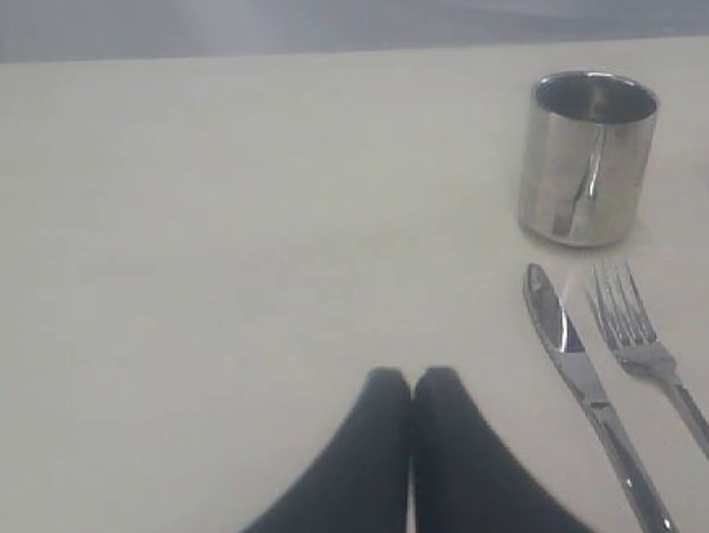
Prompt: For this image, determine the depth of the spot at pixel 302,405. Reply in plain English.
Response: Roughly 36.4cm.

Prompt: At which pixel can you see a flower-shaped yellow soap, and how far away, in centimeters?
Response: I can't tell, because I don't see any flower-shaped yellow soap.

Prompt: What distance separates the mug from the camera? Reply in plain English.
Response: It's about 41.2cm away.

Prompt: Locate the table and estimate the distance from the camera (centimeters).
Response: 140,231, 47.9cm

Prompt: Does the gap between the lens and the spot at pixel 455,203 exceed 110cm? Return a boolean.
Response: False

